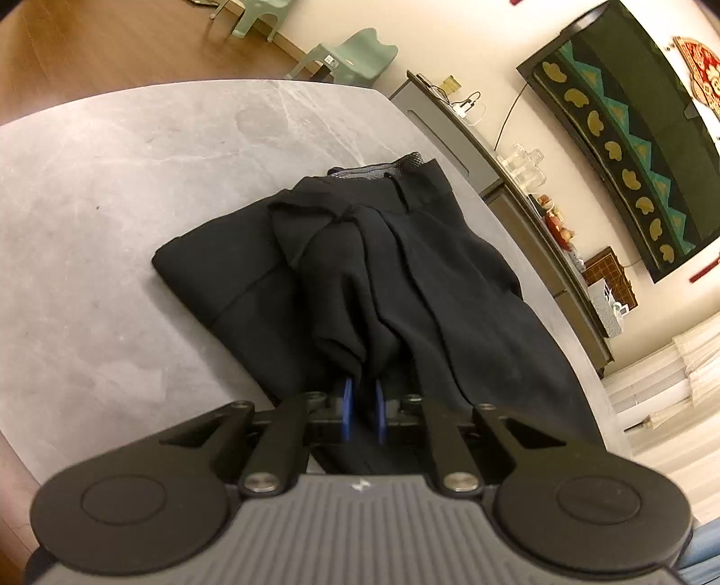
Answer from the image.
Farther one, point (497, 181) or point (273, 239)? That would be point (497, 181).
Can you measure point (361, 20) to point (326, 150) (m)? About 1.74 meters apart.
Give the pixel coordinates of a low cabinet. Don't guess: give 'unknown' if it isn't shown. (455, 131)
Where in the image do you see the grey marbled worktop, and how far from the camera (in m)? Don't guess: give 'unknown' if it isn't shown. (113, 189), 0.13 meters
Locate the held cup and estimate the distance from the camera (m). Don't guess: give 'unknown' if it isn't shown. unknown
